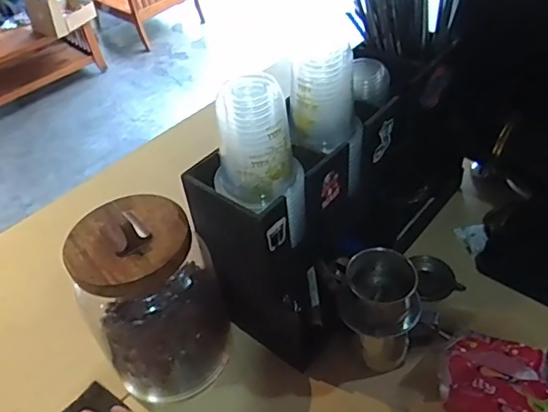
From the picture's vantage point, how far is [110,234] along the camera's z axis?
20.27 inches

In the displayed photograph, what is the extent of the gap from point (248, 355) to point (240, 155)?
278mm

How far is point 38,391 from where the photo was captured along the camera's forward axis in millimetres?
648

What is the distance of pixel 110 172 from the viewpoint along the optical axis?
35.95 inches

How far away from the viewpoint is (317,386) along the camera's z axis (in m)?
0.615

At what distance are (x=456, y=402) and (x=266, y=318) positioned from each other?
0.751 ft

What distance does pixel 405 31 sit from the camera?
65.8cm

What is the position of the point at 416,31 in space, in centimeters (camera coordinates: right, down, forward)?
(18.2, -22.2, 67.0)

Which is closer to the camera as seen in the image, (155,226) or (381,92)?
(155,226)

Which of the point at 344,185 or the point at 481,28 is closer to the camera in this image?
the point at 344,185

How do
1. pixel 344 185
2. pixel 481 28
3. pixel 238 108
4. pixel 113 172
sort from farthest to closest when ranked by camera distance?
pixel 113 172, pixel 481 28, pixel 344 185, pixel 238 108

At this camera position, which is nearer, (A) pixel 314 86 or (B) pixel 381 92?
(A) pixel 314 86

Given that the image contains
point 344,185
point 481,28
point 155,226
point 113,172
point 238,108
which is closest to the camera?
point 238,108

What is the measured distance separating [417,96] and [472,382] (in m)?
0.341

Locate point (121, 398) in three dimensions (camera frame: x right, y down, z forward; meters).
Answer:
(-0.181, 0.228, 0.622)

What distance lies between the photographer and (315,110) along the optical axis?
21.79 inches

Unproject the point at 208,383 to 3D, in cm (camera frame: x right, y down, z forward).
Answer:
(-7.6, 20.6, 61.2)

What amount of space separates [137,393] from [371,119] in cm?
41.3

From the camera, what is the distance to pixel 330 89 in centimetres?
55.1

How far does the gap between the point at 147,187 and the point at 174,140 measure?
0.317ft

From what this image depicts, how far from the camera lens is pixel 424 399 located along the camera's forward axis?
0.591m

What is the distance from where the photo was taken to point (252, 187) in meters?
0.508

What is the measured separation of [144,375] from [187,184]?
0.214m
